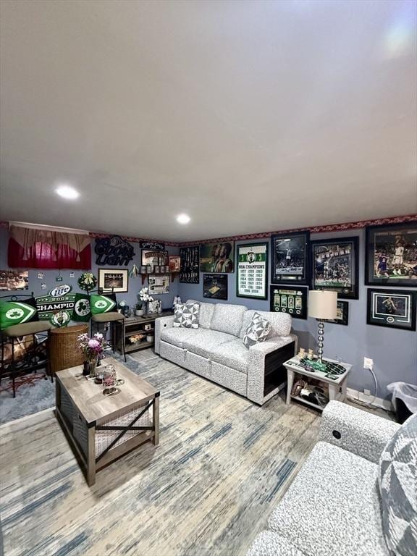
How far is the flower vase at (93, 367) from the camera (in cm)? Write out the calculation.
Opposite edges: (93, 357), (92, 377)
Physical size ~ 19.8 cm
Apparent size = sqrt((93 - 92)**2 + (377 - 357)**2) = 20 px
Focal length ~ 220 px
Distance from the camera = focal length * physical size / apparent size = 220 * 19.8 / 20 = 217.8 cm
